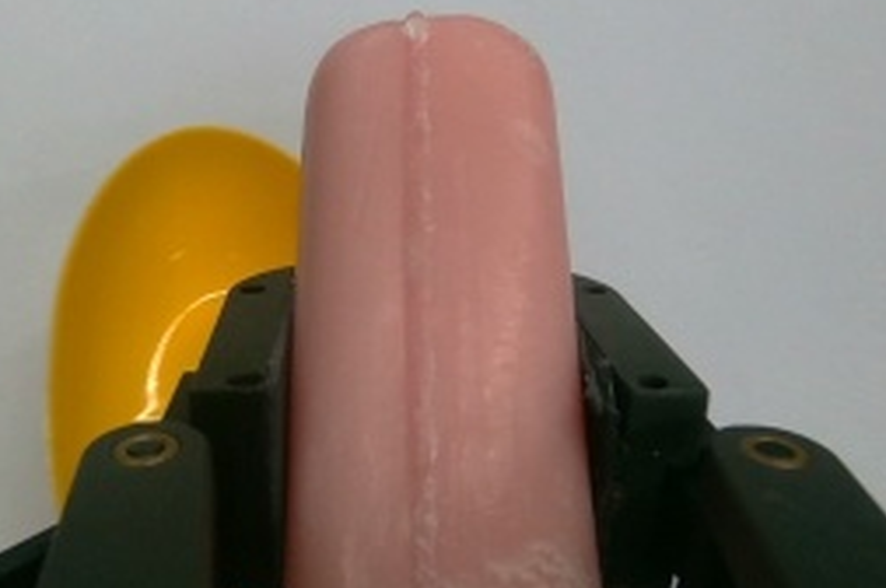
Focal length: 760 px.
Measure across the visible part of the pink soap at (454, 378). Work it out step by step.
Actual span: about 3.2 cm
Opposite edges: (294, 392), (576, 368)
Span in pixels = sqrt((576 - 294)^2 + (392 - 368)^2) = 283 px
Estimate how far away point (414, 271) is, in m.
0.085
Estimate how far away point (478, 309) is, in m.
0.084
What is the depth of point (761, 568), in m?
0.063
